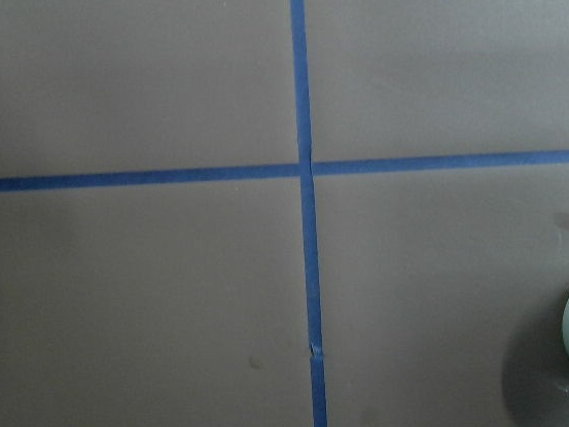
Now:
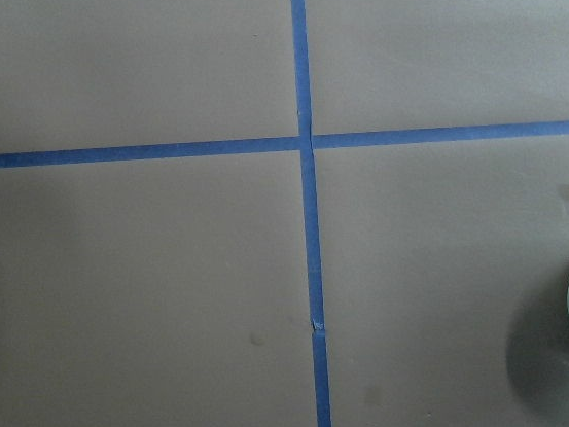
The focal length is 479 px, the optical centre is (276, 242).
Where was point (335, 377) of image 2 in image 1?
[333, 400]
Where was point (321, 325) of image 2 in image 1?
[319, 349]
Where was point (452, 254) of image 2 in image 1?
[449, 280]
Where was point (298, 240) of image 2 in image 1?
[298, 265]
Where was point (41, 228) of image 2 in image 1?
[43, 252]
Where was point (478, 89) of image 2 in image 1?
[476, 117]
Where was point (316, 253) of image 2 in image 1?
[315, 278]
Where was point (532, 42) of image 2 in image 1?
[530, 72]
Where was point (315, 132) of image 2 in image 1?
[315, 159]
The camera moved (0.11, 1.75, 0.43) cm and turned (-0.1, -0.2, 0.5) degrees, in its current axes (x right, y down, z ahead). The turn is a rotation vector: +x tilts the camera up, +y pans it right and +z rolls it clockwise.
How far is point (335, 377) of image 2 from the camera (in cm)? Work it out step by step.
Same point in image 1: (333, 400)
Lens distortion: small
Without the rotation = (333, 400) rotated by (0.1, 0.2, -0.5) degrees = (336, 399)
Shift in y = 399 - 377 = 22 px
Pixels from centre = 399 - 242 = 157 px
Depth = (focal length · move down - pixels from centre · move ahead) / shift = (479 · 1.75 - 157 · 0.43) / 22 = (838.25 - 67.51) / 22 = 770.74 / 22 = 35.0 cm
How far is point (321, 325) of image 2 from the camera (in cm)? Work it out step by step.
Same point in image 1: (319, 349)
Lens distortion: small
Without the rotation = (319, 349) rotated by (0.1, 0.2, -0.5) degrees = (322, 348)
Shift in y = 348 - 325 = 23 px
Pixels from centre = 348 - 242 = 106 px
Depth = (focal length · move down - pixels from centre · move ahead) / shift = (479 · 1.75 - 106 · 0.43) / 23 = (838.25 - 45.58) / 23 = 792.67 / 23 = 34.5 cm
